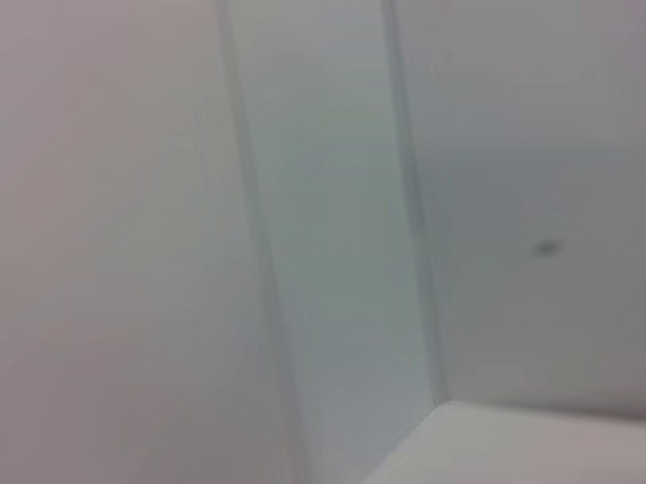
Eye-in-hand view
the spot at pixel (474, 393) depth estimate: 92 cm
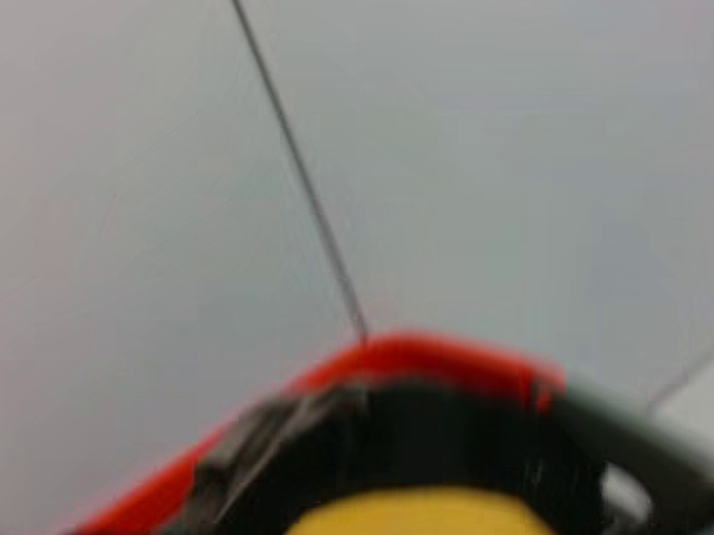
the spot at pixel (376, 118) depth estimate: 43 cm
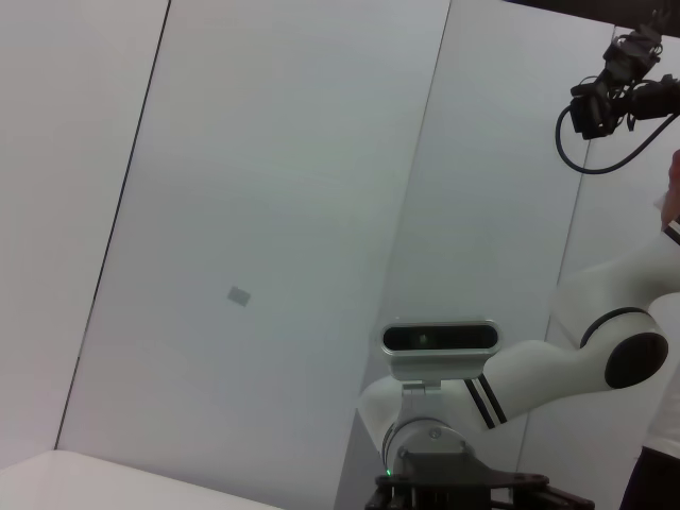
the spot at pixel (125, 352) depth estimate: 87 cm
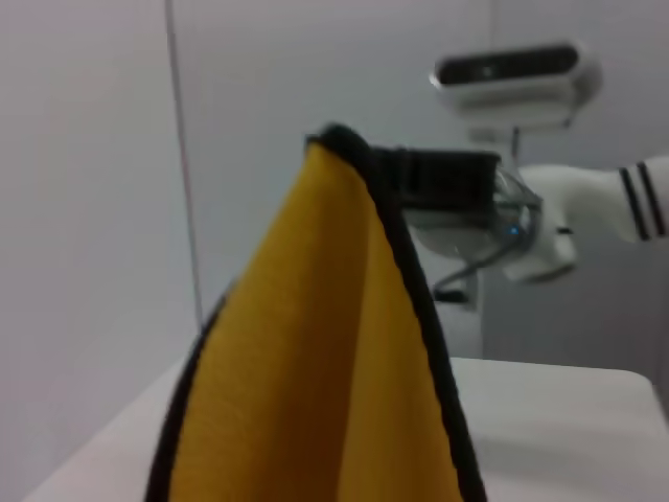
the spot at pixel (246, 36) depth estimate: 74 cm
